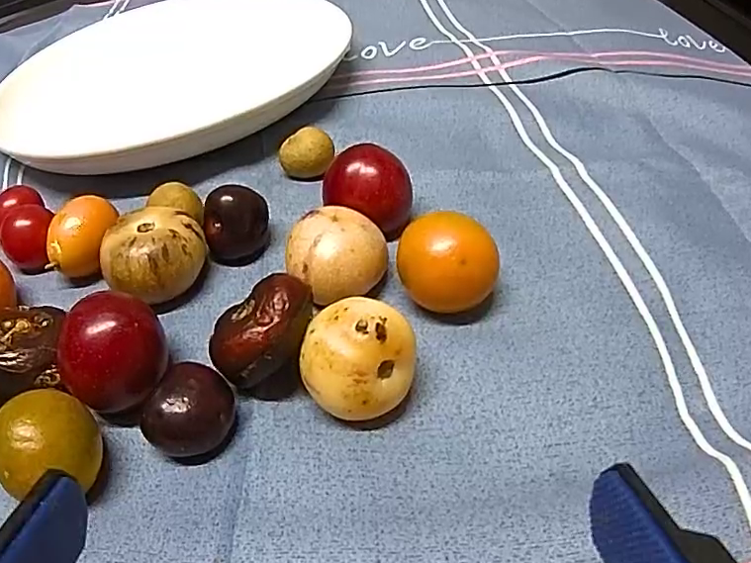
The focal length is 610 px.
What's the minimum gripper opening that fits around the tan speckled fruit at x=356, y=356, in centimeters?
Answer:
~3.6 cm
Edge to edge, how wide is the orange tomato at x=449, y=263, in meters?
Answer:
~0.037 m
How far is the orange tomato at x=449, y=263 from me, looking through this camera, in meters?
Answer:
~0.209 m
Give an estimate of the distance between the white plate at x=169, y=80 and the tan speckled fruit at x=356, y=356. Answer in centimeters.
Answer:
~30.8 cm
